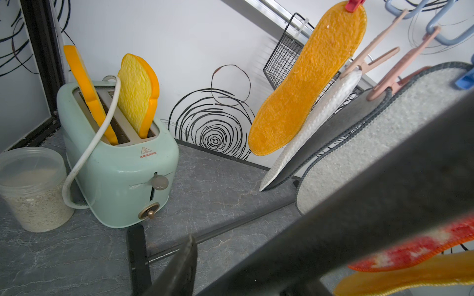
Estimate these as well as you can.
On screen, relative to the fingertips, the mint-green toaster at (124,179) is higher.
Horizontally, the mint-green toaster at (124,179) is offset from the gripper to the left.
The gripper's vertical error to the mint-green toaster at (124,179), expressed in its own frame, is 4.9 cm down.
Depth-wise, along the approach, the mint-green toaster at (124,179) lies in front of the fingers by 12.4 cm.
